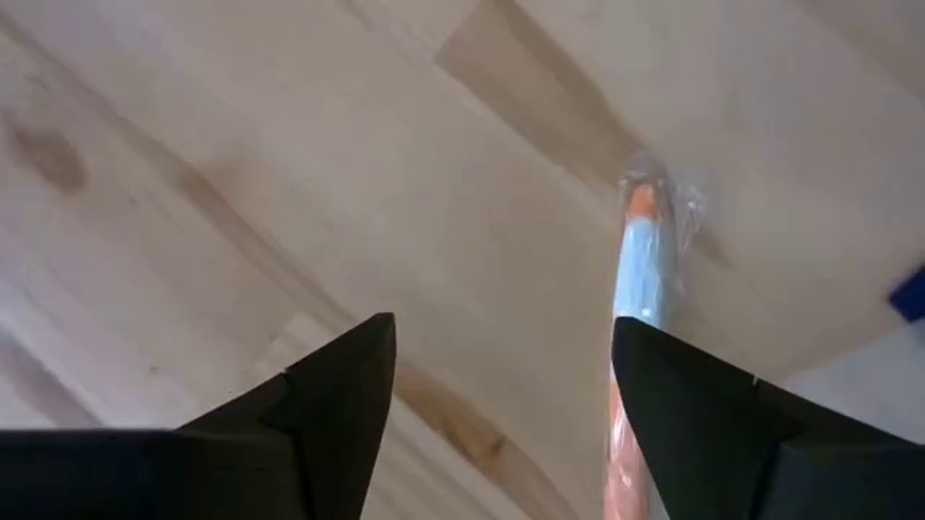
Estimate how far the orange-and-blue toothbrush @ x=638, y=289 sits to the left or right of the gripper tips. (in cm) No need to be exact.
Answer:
right 4 cm
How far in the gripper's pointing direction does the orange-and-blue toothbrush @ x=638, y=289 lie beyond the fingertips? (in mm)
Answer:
35 mm
